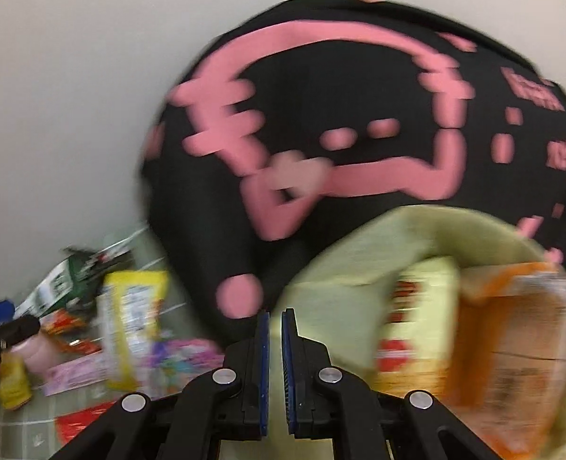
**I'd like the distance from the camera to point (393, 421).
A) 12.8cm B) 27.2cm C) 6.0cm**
C

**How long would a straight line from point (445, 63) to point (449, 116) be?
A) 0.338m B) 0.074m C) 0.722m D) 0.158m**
B

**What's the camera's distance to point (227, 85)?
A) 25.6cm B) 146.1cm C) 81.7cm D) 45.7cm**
A

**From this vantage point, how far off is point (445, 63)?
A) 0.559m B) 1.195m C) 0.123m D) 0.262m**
D

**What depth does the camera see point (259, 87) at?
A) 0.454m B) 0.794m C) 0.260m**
C

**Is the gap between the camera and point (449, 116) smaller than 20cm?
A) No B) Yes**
A

